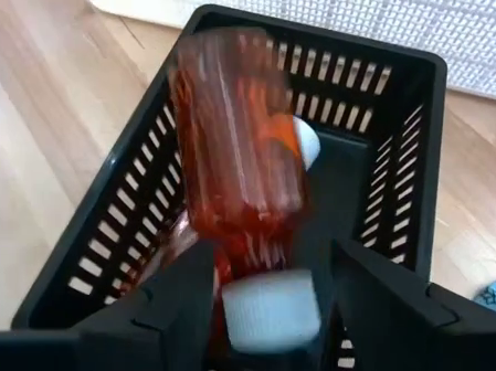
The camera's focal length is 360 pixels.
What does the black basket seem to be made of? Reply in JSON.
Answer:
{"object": "black basket", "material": "plastic"}
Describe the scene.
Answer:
A reddish-brown, see-through bottle with a white cap is upside down between dark gripper fingers, over a black slotted basket. The basket sits on a light wood-look floor and has a few other items in it. A white textured object is partly visible behind it.
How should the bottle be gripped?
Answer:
Firmly but gently, without crushing it.
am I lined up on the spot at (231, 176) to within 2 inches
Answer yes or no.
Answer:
Yes.
